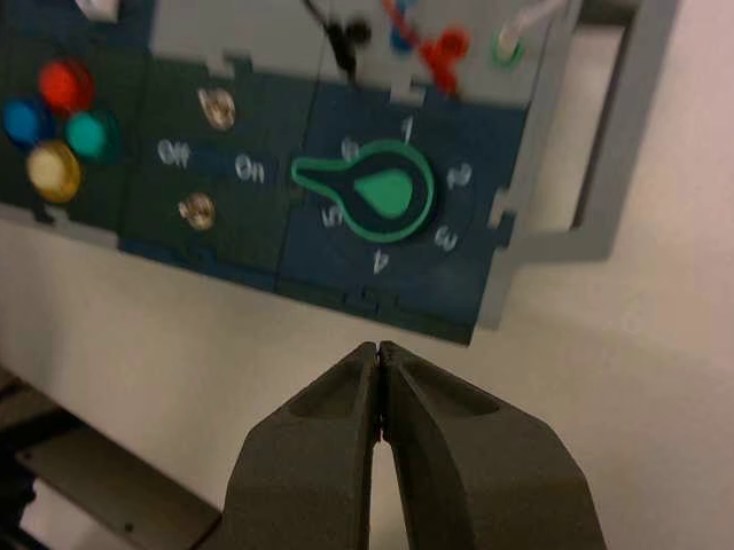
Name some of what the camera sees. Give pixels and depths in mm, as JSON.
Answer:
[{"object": "green knob", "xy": [383, 193], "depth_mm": 207}]

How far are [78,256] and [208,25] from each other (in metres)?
0.230

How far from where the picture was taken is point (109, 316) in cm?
37.4

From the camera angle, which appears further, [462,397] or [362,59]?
[362,59]

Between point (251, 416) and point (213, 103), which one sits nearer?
point (213, 103)

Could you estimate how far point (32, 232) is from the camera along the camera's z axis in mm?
393

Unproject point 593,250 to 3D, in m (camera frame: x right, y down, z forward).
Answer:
(0.095, -0.010, 0.209)

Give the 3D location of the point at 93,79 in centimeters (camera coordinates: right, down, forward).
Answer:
(-15.3, -10.9, 26.6)

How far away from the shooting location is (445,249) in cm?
22.1

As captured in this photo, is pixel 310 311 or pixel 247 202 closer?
pixel 247 202

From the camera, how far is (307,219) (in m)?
0.236

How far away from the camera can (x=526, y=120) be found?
0.693 ft

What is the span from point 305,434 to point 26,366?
1.433ft

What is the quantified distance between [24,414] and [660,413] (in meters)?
0.607

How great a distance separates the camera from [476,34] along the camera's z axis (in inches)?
8.50

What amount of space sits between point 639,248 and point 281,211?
20.2 centimetres

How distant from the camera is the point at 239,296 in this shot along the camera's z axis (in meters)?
0.345

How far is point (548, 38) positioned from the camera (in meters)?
0.206
